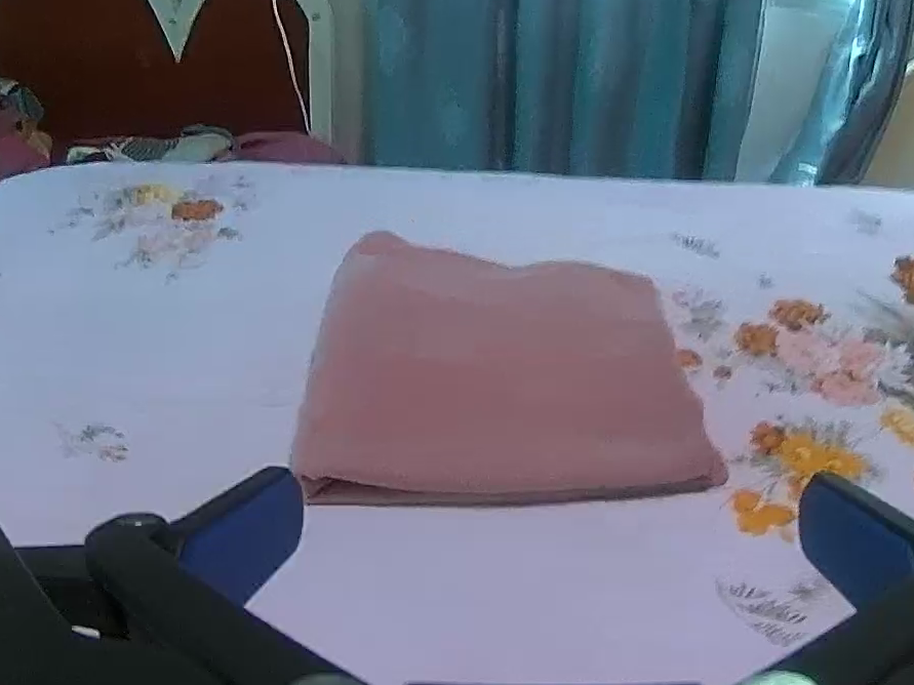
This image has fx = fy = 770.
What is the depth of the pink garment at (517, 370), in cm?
51.7
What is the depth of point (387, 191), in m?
0.828
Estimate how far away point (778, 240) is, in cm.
77.2
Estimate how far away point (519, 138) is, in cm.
169.3
